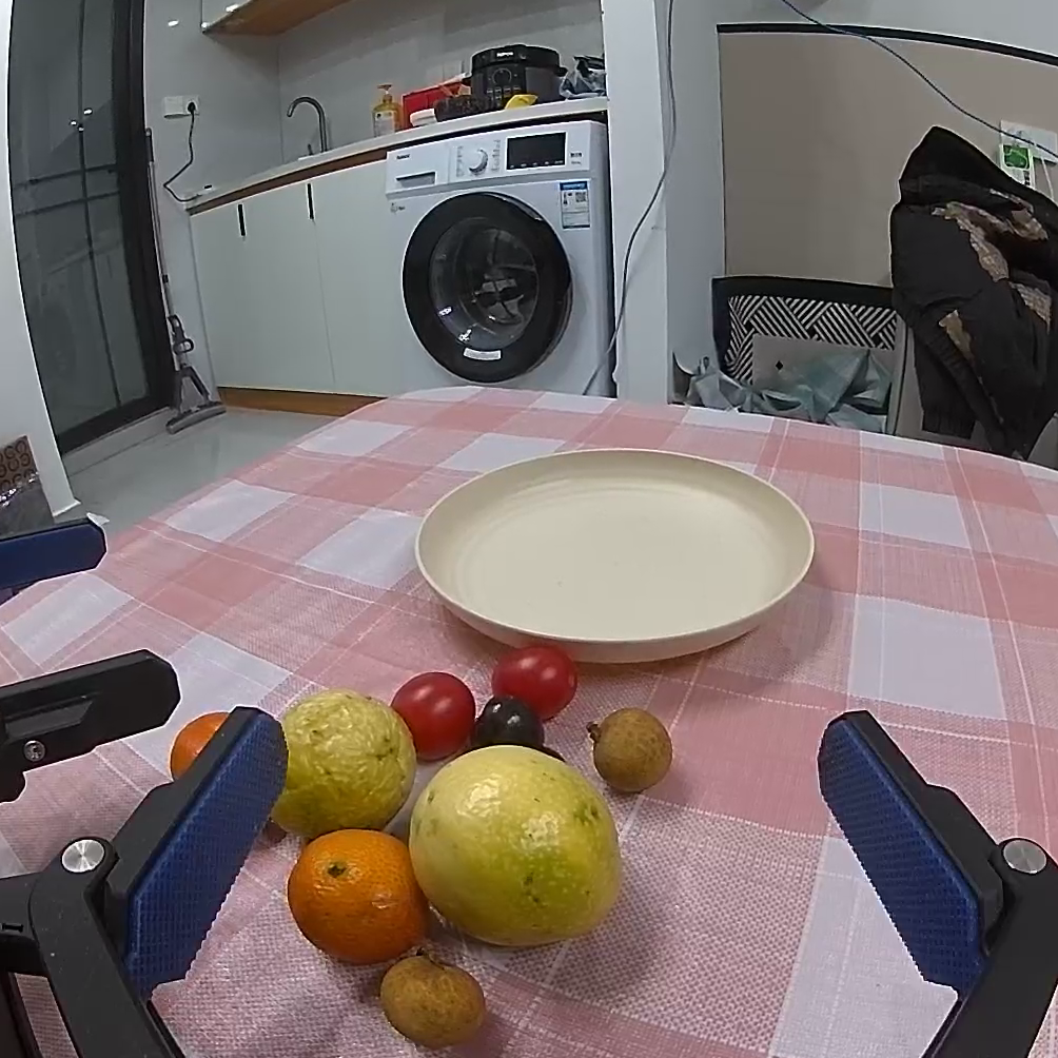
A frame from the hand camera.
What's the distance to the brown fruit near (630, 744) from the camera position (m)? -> About 0.198 metres from the camera.
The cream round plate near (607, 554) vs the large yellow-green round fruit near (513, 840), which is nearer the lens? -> the large yellow-green round fruit
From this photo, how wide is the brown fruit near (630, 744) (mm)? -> Somewhere near 26 millimetres.
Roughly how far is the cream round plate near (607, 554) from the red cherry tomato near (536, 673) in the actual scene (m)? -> 0.125 metres
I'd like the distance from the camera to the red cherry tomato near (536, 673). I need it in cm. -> Depth: 23.3 centimetres.
